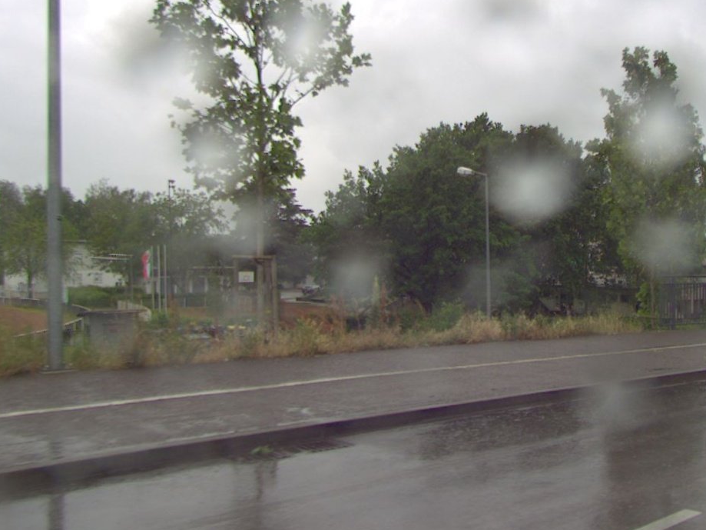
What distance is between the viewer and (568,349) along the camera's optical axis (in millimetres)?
13406

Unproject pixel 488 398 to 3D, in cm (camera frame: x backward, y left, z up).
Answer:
(-897, -162, -153)

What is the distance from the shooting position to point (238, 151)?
48.1 feet

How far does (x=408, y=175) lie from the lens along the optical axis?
156 feet

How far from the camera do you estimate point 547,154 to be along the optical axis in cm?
4995

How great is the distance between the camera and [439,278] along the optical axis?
4963cm

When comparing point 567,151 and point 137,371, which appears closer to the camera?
point 137,371

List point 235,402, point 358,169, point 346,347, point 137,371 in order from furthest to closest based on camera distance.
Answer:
point 358,169 > point 346,347 > point 137,371 > point 235,402

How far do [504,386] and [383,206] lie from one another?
4239 centimetres

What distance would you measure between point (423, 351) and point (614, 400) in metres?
4.00

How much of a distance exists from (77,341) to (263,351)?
107 inches

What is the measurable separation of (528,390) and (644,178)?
1009cm

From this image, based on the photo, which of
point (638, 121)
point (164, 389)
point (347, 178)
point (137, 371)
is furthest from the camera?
point (347, 178)

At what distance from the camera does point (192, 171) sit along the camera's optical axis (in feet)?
42.6

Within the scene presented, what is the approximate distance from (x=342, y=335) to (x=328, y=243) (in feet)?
111

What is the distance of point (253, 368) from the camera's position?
35.1 feet

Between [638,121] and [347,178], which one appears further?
[347,178]

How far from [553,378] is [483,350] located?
2661mm

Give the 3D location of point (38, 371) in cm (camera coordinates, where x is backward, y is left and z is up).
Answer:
(-1008, 402, -132)

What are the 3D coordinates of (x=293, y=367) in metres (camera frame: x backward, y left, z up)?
(-10.85, 0.82, -1.39)

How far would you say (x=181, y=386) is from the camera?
927cm

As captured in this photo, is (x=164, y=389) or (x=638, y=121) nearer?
(x=164, y=389)

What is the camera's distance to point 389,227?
4698cm
